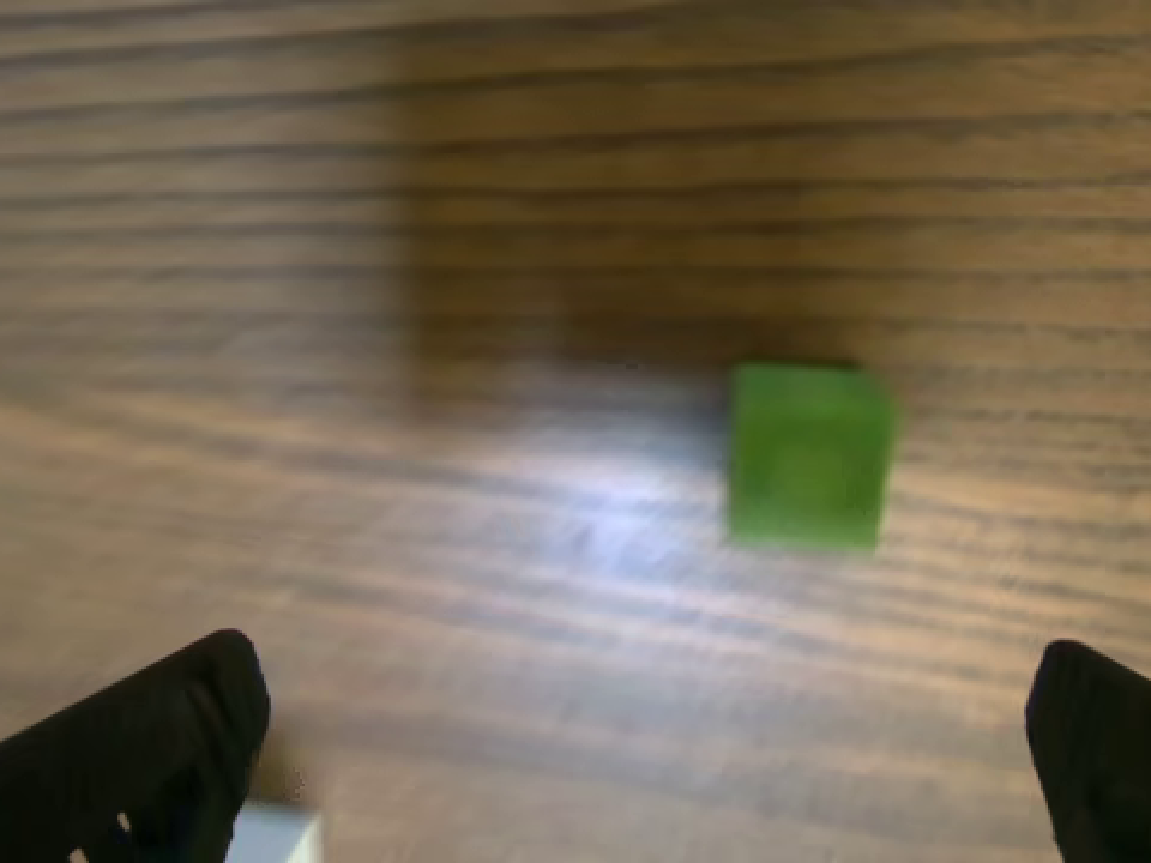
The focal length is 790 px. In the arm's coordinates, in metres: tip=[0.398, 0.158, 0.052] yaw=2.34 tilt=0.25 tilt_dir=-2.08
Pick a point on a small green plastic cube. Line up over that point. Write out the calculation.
Small green plastic cube: pixel (818, 423)
Going straight down, the gripper lands at: (671, 499)
Error right in the image: about 0.026 m
Error up in the image: about 0.024 m
Image right, in the arm's axes = (cos(yaw), sin(yaw)) = (cos(2.34), sin(2.34)) = (-0.696, 0.718)
Image up, in the arm's axes = (-sin(yaw), cos(yaw)) = (-0.718, -0.696)
Move = error right * image right + error up * image up = 0.026 * (-0.696, 0.718) + 0.024 * (-0.718, -0.696) = (-0.035, 0.002) m
Goal = tip + move = (0.398, 0.158) + (-0.035, 0.002) = (0.363, 0.160) m
Distance to move = sqrt((-0.035)^2 + 0.002^2) = 0.035 m
Already lined up (within 0.02 m)? 0.035 >= 0.02, so no
